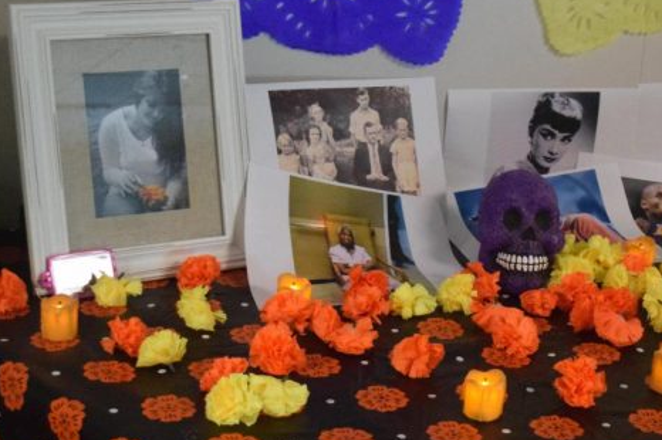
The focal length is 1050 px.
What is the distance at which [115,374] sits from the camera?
1052mm

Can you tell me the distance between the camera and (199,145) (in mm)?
1294

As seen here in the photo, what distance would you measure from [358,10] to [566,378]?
609 millimetres

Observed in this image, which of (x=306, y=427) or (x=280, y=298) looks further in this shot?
(x=280, y=298)

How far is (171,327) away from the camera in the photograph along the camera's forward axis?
1.16 metres

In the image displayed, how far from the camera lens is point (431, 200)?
140cm

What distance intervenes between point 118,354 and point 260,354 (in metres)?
0.15

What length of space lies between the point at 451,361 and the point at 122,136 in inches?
18.5

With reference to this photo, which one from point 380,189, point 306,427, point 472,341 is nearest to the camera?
point 306,427

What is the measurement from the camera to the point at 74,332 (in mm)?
1124

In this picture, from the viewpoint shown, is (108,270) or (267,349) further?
(108,270)

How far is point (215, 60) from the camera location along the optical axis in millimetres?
1279

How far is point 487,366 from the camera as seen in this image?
1073mm

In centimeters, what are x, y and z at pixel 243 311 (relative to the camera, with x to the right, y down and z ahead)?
(-10, 10, 120)

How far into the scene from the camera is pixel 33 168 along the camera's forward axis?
1.21 meters

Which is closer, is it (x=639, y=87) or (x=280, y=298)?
(x=280, y=298)

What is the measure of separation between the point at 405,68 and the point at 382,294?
382mm

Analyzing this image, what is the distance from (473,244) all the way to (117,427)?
1.93 feet

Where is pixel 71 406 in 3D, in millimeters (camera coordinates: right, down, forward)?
(-235, 171, 994)

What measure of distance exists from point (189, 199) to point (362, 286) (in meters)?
0.25

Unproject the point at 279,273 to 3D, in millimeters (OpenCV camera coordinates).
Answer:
(-60, 63, 1266)

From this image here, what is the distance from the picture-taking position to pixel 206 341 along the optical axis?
113 centimetres

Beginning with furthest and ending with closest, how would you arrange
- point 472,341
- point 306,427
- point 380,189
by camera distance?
point 380,189
point 472,341
point 306,427
